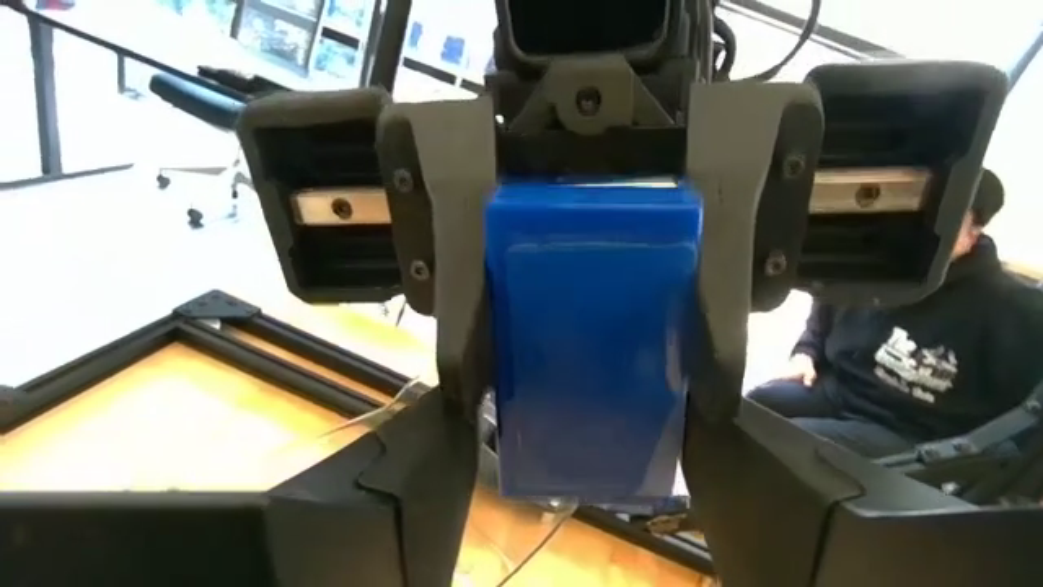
Side to side, the width of the blue block is about 3.3 centimetres.
